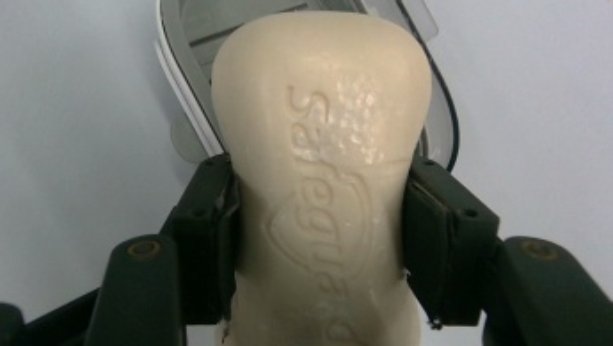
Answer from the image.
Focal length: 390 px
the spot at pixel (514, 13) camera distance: 22.0 cm
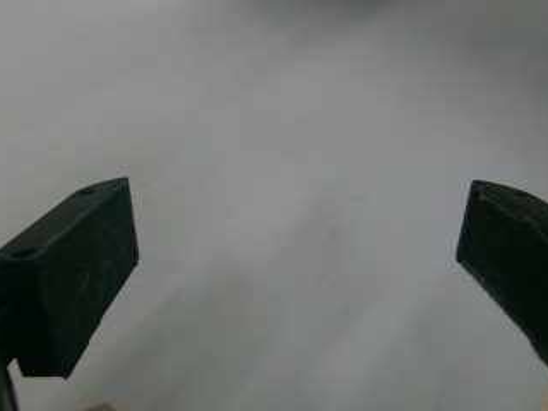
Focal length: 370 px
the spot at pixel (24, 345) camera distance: 6.6 cm
